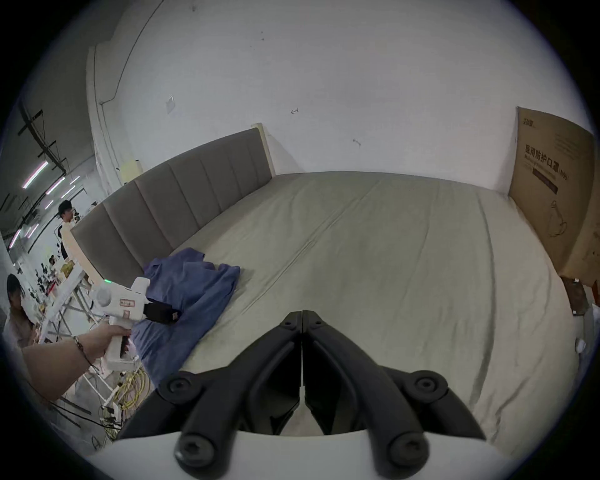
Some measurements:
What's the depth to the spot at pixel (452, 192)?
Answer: Around 57.0 cm.
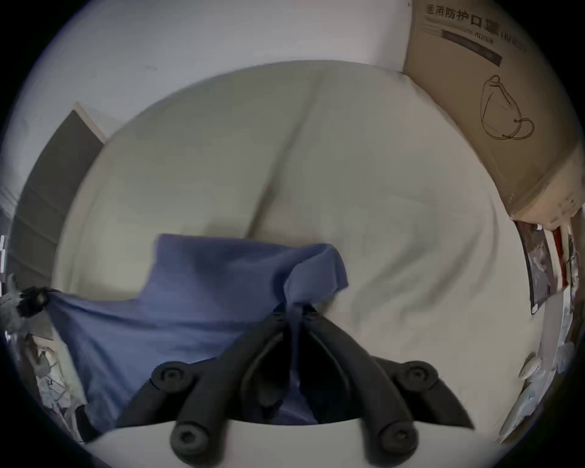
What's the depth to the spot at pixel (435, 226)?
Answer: Around 13.1 cm.
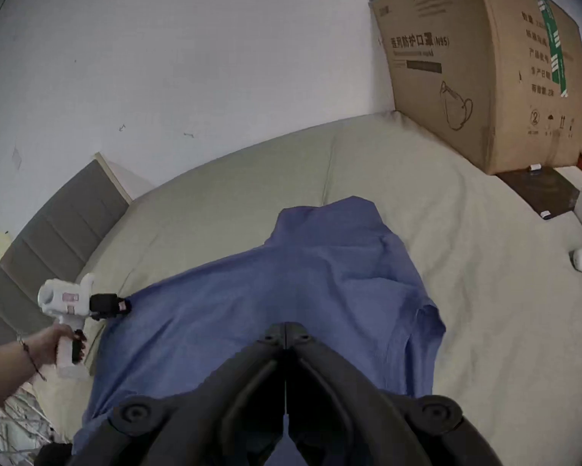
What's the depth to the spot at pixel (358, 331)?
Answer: Around 20.5 cm.
